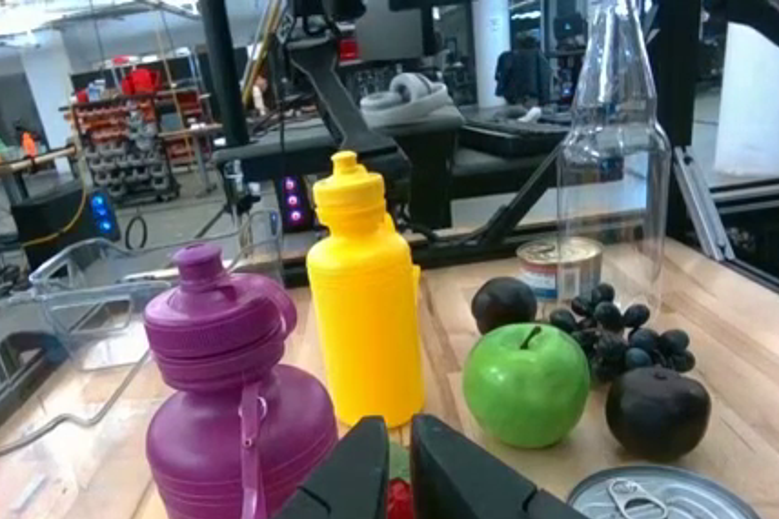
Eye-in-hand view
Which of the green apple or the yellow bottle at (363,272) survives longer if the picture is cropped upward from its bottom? the yellow bottle
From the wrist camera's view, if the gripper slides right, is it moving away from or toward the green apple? toward
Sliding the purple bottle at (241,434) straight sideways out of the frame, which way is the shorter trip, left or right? left
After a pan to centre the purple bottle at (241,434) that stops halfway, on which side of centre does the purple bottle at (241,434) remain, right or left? left
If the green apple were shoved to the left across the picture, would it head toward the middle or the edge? the middle
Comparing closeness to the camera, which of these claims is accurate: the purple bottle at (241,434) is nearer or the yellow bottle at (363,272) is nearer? the purple bottle is nearer
